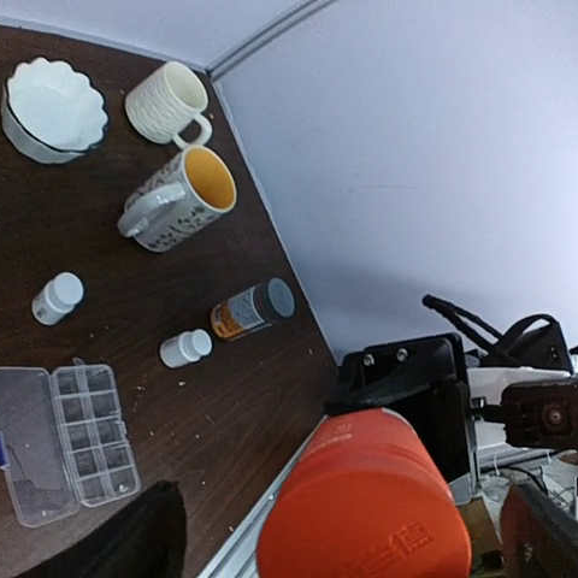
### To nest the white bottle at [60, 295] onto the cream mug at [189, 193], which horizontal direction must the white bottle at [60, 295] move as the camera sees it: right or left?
right

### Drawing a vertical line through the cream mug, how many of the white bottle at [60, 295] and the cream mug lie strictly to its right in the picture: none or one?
none

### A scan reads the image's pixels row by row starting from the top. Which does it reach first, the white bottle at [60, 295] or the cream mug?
the cream mug

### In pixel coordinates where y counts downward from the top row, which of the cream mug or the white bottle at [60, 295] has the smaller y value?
the cream mug

